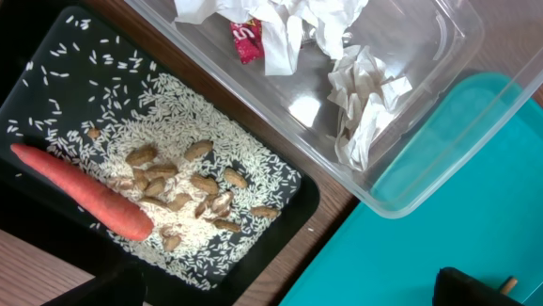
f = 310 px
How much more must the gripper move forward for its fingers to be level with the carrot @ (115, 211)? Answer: The carrot @ (115, 211) is 15 centimeters ahead.
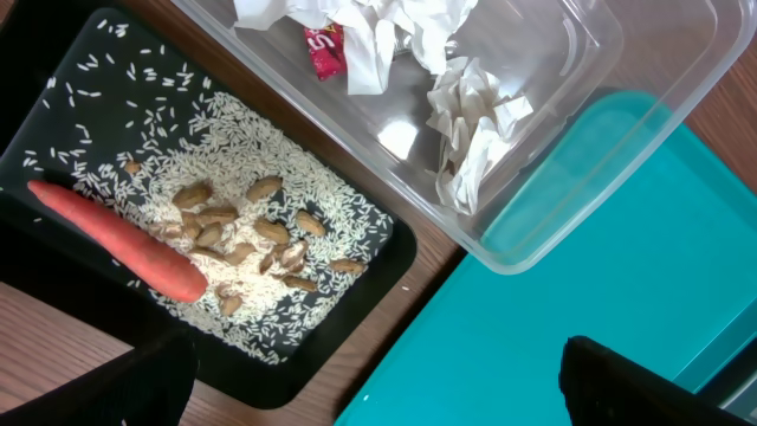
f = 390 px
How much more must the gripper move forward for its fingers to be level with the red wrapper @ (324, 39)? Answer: The red wrapper @ (324, 39) is 18 centimeters ahead.
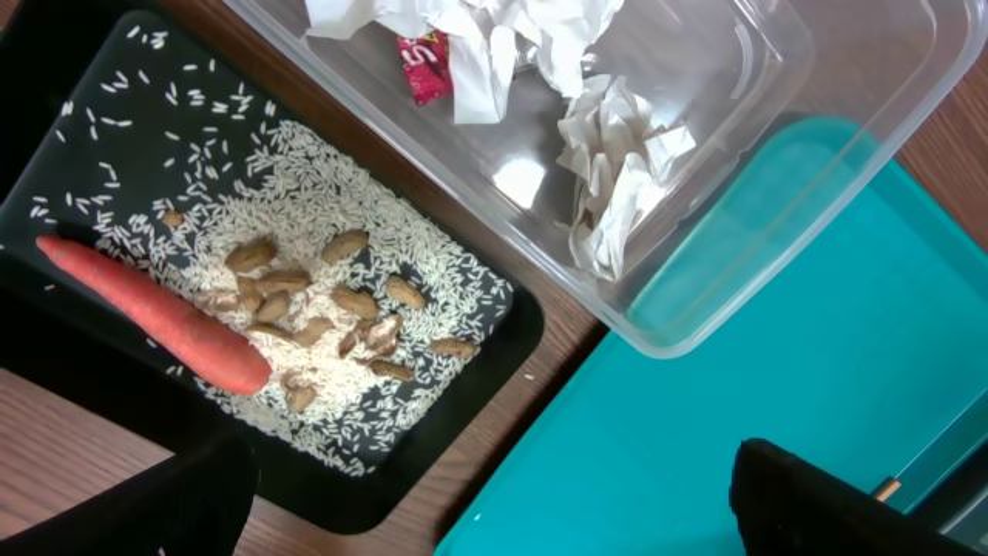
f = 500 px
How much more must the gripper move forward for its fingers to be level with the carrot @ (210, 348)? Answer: The carrot @ (210, 348) is 15 centimeters ahead.
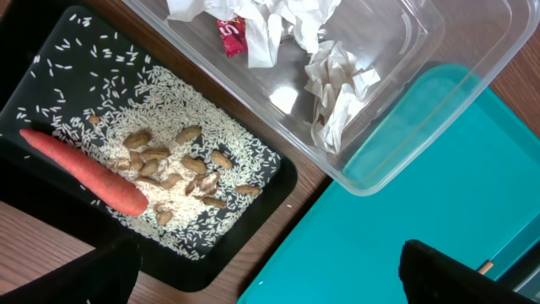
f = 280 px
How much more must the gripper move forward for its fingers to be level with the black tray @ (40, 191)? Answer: The black tray @ (40, 191) is 15 centimeters ahead.
